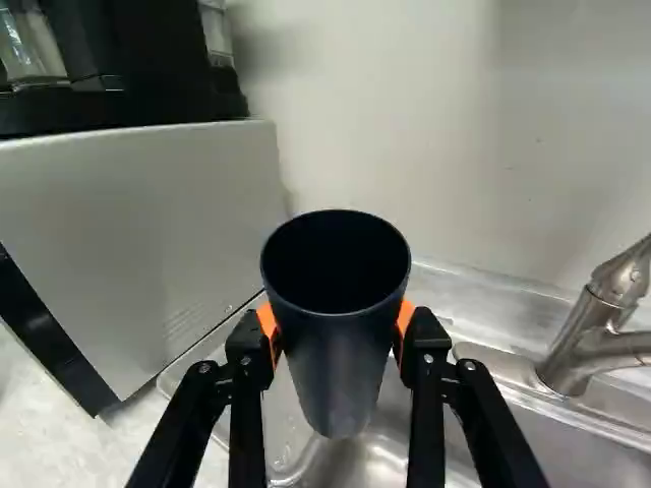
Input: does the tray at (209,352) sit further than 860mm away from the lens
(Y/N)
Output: N
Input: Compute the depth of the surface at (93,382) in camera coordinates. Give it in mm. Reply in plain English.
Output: 259mm from the camera.
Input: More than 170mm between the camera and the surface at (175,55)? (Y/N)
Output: Y
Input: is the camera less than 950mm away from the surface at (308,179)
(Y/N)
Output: Y
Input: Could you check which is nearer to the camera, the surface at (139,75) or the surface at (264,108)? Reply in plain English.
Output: The surface at (139,75) is nearer the lens.
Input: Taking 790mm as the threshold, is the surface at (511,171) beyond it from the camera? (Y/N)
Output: N
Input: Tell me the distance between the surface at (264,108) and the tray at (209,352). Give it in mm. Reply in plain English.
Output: Roughly 455mm in a straight line.
